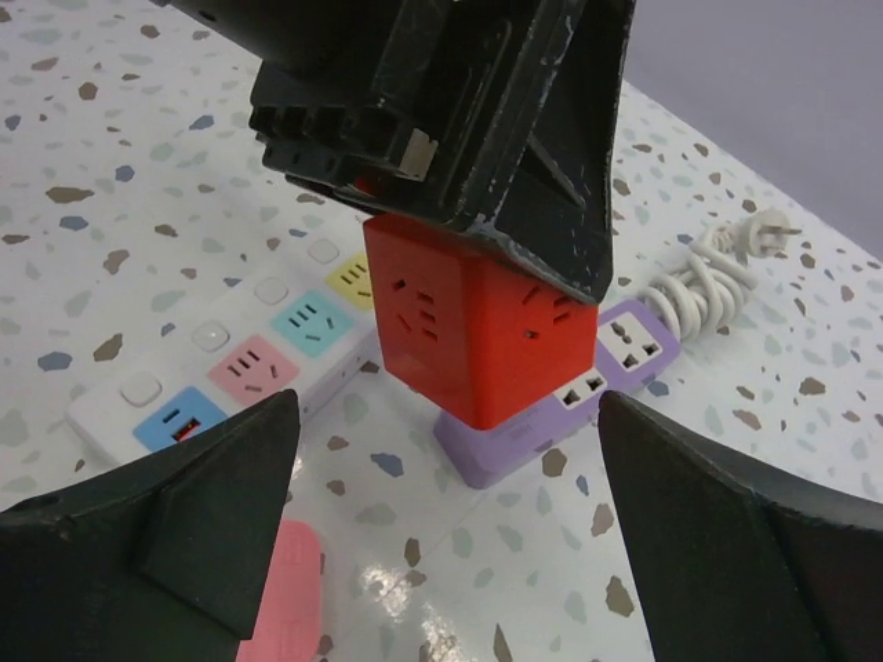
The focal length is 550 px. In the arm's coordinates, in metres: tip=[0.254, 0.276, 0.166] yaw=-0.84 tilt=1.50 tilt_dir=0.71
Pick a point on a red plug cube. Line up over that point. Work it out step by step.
Red plug cube: at (475, 338)
Where the gripper would land: (387, 550)
Gap right in the image ~ 0.007 m
Gap up in the image ~ 0.018 m
Image right, in the arm's axes = (cos(yaw), sin(yaw)) = (cos(-0.84), sin(-0.84)) = (0.667, -0.745)
Image up, in the arm's axes = (-sin(yaw), cos(yaw)) = (0.745, 0.667)
Move = gap right * image right + gap up * image up = 0.007 * (0.667, -0.745) + 0.018 * (0.745, 0.667) = (0.018, 0.007) m
Goal = tip + move = (0.254, 0.276) + (0.018, 0.007) = (0.272, 0.283) m
Length of the move = sqrt(0.018**2 + 0.007**2) = 0.019 m
Lined up already (within 0.02 m)? 0.019 < 0.02, so yes
